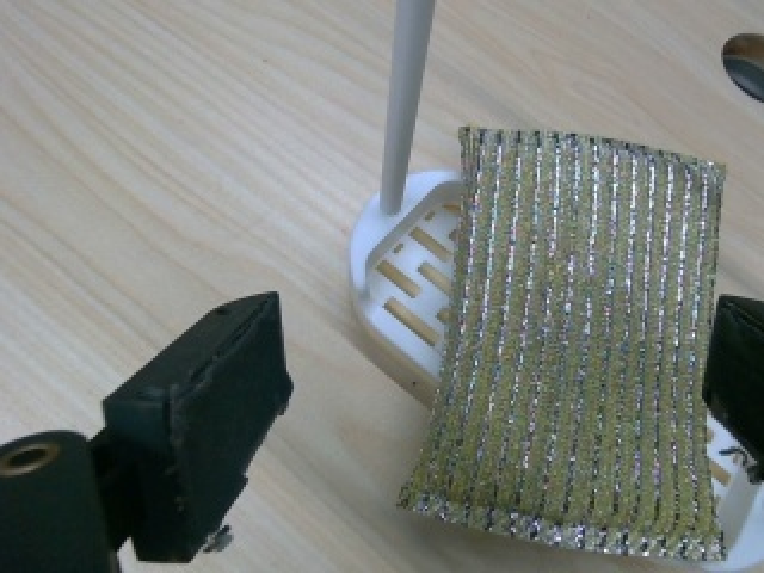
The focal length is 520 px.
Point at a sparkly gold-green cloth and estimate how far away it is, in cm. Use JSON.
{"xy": [562, 464], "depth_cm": 14.6}
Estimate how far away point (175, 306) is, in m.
0.18
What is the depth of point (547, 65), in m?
0.25
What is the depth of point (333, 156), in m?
0.21
